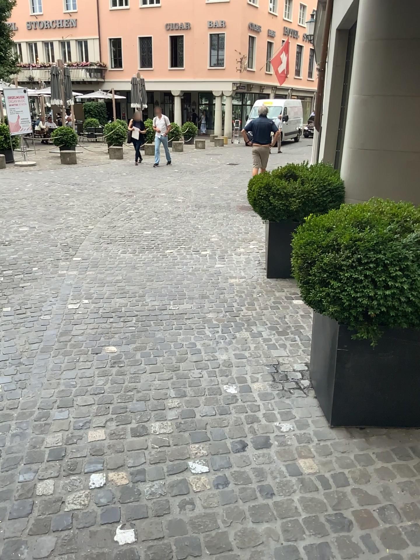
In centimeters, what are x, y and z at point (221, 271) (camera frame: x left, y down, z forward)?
(-13, -3, 497)

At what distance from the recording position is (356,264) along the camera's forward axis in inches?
83.6

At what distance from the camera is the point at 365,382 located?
7.68ft

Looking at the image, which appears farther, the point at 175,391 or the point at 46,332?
the point at 46,332

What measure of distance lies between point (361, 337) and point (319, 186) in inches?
99.2

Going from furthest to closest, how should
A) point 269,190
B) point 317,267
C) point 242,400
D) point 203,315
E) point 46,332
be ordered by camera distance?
point 269,190 > point 203,315 > point 46,332 > point 242,400 > point 317,267

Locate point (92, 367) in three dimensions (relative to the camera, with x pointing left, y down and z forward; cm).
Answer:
(77, 62, 306)

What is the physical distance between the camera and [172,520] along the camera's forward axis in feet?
6.16

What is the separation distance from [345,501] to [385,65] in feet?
11.5

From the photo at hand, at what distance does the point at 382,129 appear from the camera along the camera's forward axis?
4.11m

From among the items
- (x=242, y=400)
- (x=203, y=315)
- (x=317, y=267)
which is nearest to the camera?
(x=317, y=267)

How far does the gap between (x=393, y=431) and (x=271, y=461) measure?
70 centimetres

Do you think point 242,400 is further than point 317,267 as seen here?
Yes

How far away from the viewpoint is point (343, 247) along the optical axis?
2166 millimetres

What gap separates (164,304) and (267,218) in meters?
1.40

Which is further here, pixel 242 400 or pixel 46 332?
pixel 46 332

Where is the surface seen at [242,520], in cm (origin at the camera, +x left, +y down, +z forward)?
(-14, 100, 188)

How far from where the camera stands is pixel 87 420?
2.51 metres

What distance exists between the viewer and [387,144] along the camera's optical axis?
13.6 feet

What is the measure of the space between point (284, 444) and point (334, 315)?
0.69 m

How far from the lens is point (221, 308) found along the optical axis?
158 inches

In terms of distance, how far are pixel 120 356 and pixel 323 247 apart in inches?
65.3

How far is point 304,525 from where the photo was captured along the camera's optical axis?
1.85m
